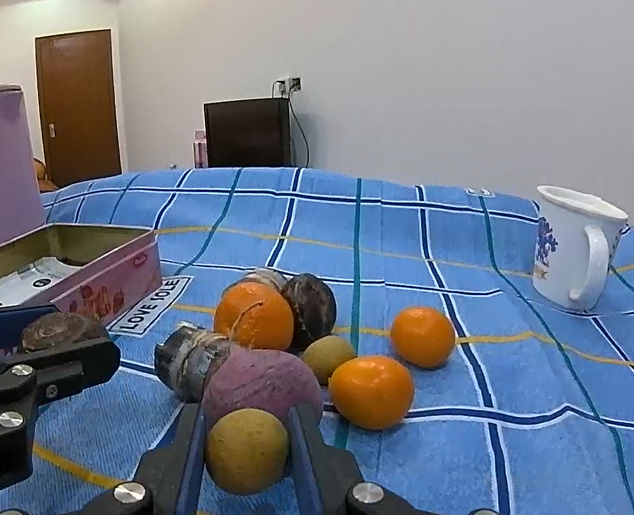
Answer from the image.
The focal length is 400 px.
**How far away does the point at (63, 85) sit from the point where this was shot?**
133.8 inches

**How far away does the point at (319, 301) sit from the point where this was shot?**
9.5 inches

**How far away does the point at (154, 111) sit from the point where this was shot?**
126.7 inches

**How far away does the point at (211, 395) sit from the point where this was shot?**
5.5 inches

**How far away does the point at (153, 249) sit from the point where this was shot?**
12.0 inches

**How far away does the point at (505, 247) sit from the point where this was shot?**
16.3 inches

